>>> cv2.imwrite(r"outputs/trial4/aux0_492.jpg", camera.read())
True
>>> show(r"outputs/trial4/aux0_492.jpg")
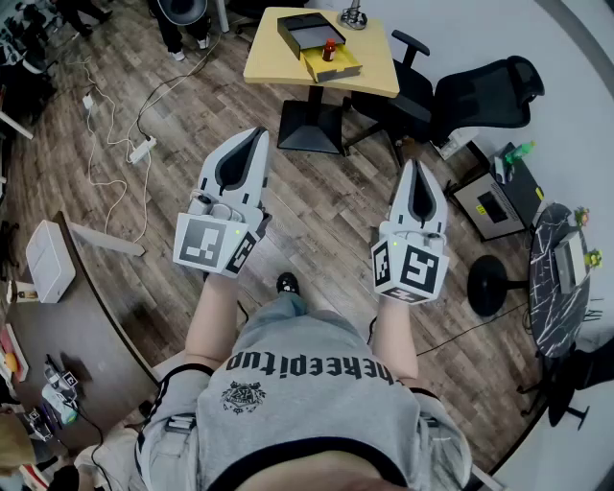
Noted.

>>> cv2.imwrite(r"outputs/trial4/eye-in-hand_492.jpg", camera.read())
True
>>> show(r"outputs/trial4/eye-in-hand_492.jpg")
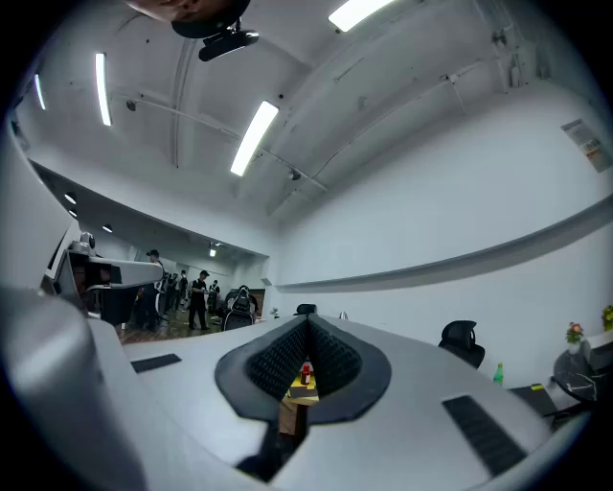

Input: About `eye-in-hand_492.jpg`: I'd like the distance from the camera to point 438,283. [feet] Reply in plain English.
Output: Point 438,283 is at a depth of 3.2 feet.
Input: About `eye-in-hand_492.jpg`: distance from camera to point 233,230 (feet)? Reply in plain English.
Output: The camera sees point 233,230 at a depth of 9.7 feet.
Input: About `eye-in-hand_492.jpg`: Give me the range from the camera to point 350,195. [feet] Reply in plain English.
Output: From where the picture was taken, point 350,195 is about 6.6 feet away.
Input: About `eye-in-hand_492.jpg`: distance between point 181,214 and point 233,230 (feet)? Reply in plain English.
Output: The distance separating point 181,214 and point 233,230 is roughly 3.8 feet.
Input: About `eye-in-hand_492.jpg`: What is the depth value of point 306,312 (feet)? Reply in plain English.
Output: Measured from the camera, point 306,312 is 6.7 feet away.
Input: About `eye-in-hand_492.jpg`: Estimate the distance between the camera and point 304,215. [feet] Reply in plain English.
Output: The photo places point 304,215 at a depth of 9.7 feet.
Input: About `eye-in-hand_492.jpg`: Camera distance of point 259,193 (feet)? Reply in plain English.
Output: The camera depth at point 259,193 is 10.3 feet.
